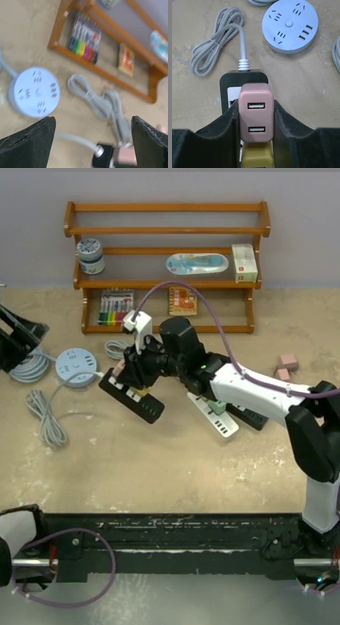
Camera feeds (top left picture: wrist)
In the photo, the strip near (105, 161) is found to the right of the gripper.
To be level with the strip near (105, 161), the gripper must still advance 23 mm.
